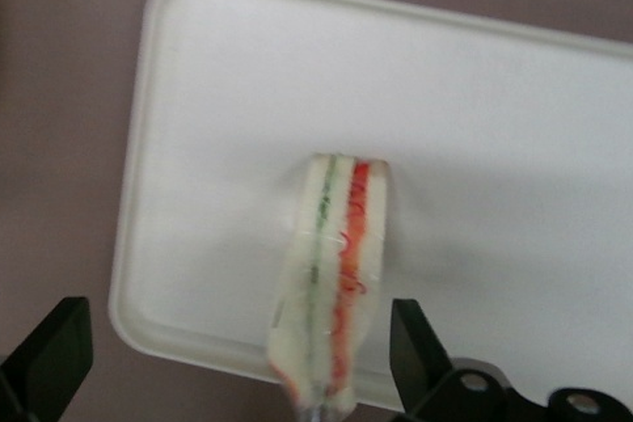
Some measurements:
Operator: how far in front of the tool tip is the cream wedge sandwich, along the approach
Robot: 12.4 cm
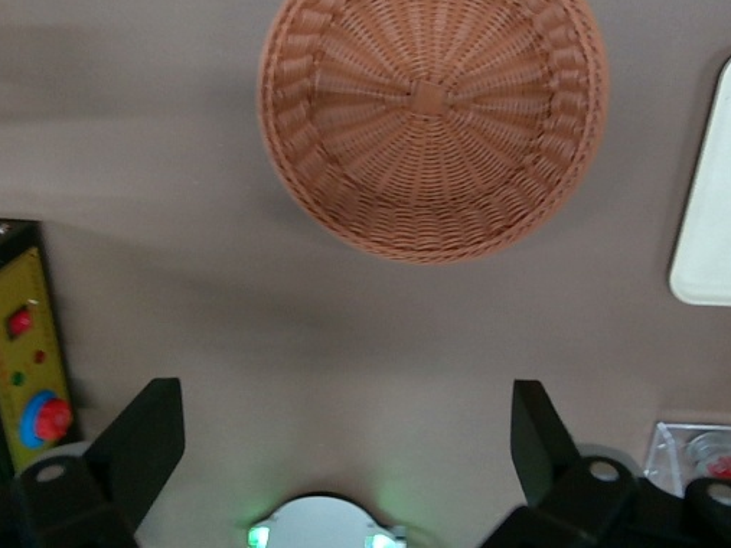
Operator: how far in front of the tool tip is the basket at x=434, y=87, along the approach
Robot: 36.7 cm
